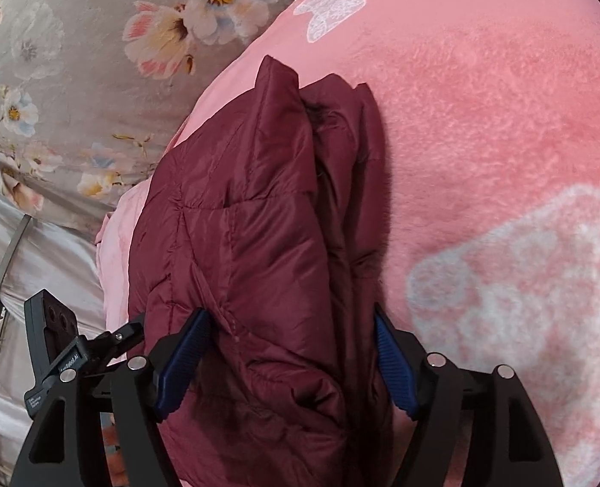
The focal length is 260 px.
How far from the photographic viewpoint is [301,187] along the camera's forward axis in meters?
0.106

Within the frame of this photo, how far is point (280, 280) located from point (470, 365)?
8.1 cm

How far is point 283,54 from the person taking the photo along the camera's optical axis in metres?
0.317

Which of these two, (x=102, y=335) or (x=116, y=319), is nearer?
(x=102, y=335)

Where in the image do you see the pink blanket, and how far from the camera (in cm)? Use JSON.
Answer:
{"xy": [499, 132], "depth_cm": 8.8}

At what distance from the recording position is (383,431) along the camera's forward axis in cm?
8.5

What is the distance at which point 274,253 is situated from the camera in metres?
0.103

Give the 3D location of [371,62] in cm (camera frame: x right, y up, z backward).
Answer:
(6.2, 15.0, -17.5)

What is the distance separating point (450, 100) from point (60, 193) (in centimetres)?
106.5

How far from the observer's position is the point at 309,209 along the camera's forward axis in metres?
0.105

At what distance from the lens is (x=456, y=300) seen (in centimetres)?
8.7

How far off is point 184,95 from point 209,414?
68.4 centimetres

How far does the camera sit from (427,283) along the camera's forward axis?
0.098 meters

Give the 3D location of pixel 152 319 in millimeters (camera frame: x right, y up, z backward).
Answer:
(-88, -47, -136)

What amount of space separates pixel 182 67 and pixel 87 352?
24.13 inches

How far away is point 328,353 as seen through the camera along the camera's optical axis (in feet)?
0.301

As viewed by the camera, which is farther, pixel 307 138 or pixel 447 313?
pixel 307 138

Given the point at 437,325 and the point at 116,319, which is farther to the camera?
the point at 116,319
